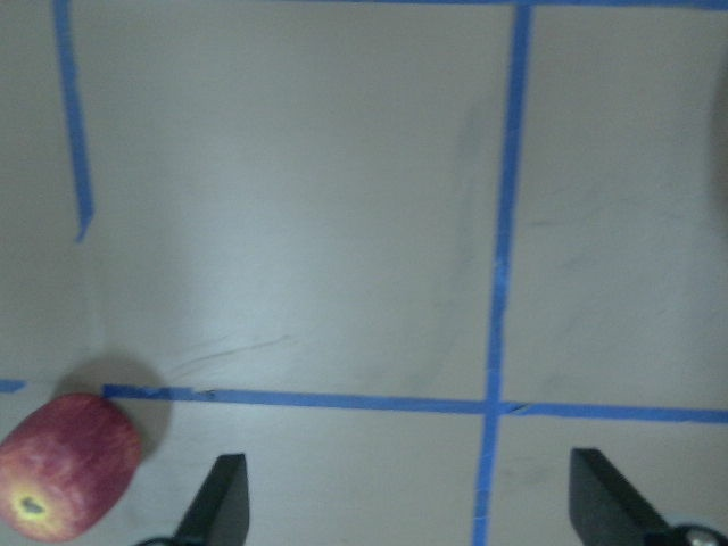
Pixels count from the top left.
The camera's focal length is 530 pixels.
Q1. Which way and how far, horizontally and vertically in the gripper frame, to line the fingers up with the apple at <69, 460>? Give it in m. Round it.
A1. 0.18 m left and 0.06 m down

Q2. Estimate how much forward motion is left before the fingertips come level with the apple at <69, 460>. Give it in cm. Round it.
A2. 12 cm

